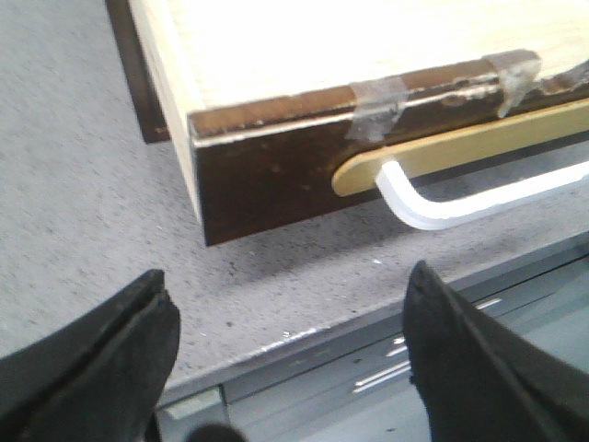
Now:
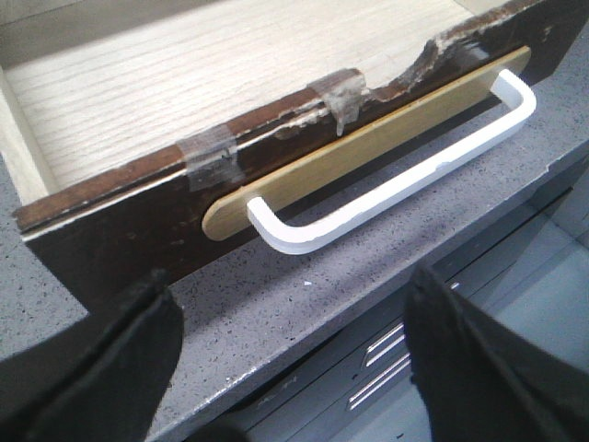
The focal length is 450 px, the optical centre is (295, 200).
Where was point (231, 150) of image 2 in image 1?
[400, 105]
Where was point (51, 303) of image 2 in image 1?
[127, 217]
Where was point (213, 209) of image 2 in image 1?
[353, 162]
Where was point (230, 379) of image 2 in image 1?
[288, 334]
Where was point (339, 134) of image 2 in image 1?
[499, 117]
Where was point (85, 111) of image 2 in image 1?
[215, 39]
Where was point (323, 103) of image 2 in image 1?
[497, 79]
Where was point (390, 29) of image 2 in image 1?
[532, 24]
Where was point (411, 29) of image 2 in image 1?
[554, 29]
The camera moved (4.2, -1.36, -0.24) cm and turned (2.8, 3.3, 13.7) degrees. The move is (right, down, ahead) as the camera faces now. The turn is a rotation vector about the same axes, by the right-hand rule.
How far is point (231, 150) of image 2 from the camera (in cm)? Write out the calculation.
Same point in image 1: (400, 105)
Lens distortion: small
Without the rotation = (400, 105) rotated by (-2.8, -3.3, -13.7) degrees = (350, 110)
Shift in x = 350 − 231 = 119 px
Pixels from centre = 350 − 295 = 55 px
Depth = (focal length × move right − pixels from centre × move ahead) / shift = (450 × 4.2 − 55 × (-0.24)) / 119 = (1890 − (-13.2)) / 119 = 1903.2 / 119 = 16.0 cm
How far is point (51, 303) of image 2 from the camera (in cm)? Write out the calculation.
Same point in image 1: (127, 217)
Lens distortion: small
Without the rotation = (127, 217) rotated by (-2.8, -3.3, -13.7) degrees = (108, 283)
Shift in x = 108 − 51 = 57 px
Pixels from centre = 108 − 295 = -187 px
Depth = (focal length × move right − pixels from centre × move ahead) / shift = (450 × 4.2 − (-187) × (-0.24)) / 57 = (1890 − 44.88) / 57 = 1845.12 / 57 = 32.4 cm
